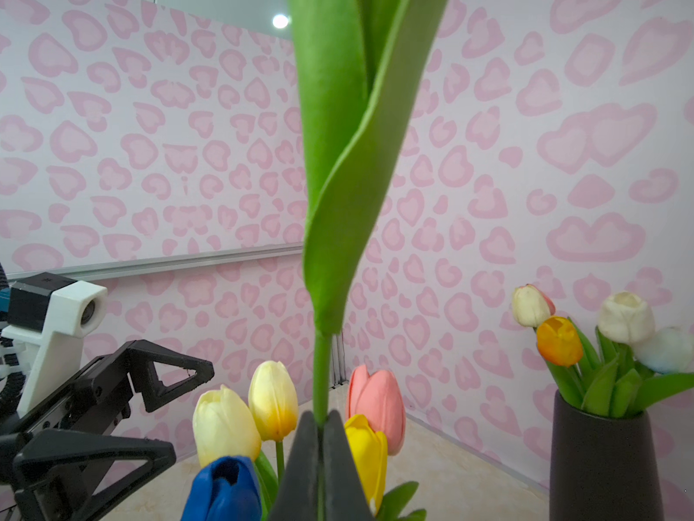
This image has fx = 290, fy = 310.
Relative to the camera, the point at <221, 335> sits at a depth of 71.1 cm.
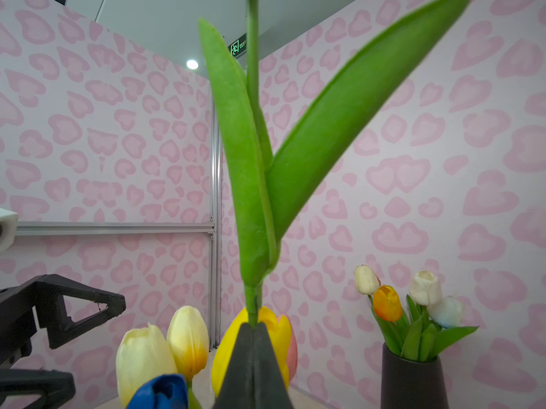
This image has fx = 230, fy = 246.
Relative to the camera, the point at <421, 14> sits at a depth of 7.2 cm.
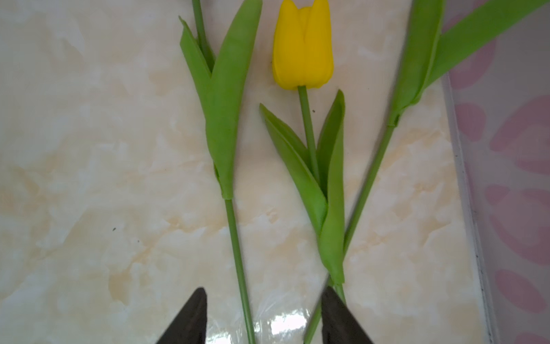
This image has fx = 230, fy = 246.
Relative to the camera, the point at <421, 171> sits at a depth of 16.5 cm.
